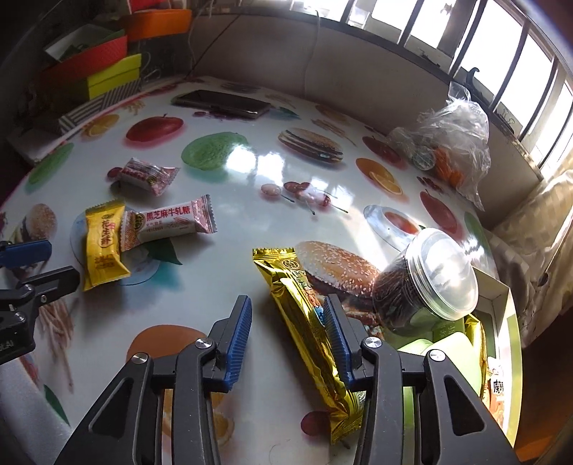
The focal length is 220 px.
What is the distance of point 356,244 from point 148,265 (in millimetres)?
173

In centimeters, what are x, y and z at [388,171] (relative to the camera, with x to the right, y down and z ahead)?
(15.8, -11.0, 30.0)

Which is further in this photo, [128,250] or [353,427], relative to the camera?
[128,250]

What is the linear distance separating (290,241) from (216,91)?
388 millimetres

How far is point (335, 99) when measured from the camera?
1.421 feet

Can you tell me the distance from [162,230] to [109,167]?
0.14 meters

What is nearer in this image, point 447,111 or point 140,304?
point 140,304

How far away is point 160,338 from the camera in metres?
0.11

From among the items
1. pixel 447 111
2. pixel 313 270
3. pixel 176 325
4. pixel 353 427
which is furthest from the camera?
pixel 447 111

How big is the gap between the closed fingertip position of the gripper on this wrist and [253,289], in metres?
0.03

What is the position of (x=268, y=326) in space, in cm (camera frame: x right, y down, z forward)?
(-1.1, 5.2, 13.3)

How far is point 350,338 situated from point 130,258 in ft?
0.50

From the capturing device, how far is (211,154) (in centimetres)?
22.0

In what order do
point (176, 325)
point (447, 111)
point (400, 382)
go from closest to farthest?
point (400, 382) < point (176, 325) < point (447, 111)

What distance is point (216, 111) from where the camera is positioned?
294 mm

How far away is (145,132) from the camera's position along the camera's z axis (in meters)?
0.23

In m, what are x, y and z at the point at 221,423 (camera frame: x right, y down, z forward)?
(-0.036, 0.102, 0.090)

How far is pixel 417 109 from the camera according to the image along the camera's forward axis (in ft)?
1.24

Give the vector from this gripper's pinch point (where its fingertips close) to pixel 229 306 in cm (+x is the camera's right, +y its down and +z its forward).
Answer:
(-3.7, 0.4, 0.5)

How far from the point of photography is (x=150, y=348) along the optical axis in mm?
104

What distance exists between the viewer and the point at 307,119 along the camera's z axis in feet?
1.13

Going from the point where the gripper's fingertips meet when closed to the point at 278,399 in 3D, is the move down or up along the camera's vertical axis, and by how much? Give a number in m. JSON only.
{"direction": "down", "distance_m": 0.055}

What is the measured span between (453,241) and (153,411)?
0.684 feet

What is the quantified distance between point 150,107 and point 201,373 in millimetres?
407

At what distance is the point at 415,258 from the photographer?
12.2cm

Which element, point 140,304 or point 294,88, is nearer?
point 140,304

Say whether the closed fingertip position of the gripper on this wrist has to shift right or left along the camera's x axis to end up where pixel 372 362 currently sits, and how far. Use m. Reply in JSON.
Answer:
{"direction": "right", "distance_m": 0.032}
